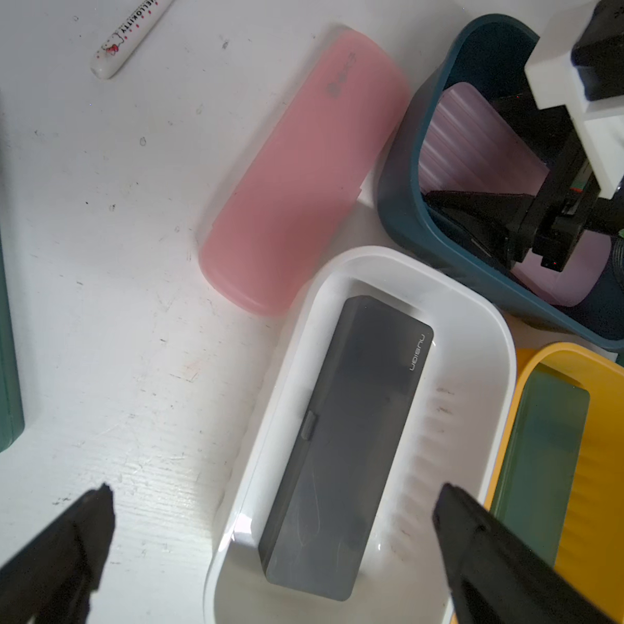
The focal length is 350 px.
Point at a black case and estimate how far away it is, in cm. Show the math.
Pixel: (349, 449)
Edges: (298, 432), (392, 462)
Apparent size = sqrt((392 - 298)**2 + (462 - 432)**2) = 99 px
Physical size ~ 7.3 cm
Distance from the camera = focal length * physical size / apparent size = 350 * 7.3 / 99 = 25.8 cm
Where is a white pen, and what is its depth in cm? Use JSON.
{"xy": [127, 37], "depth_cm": 23.1}
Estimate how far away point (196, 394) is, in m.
0.250
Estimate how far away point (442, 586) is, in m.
0.233
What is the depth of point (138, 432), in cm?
23.9
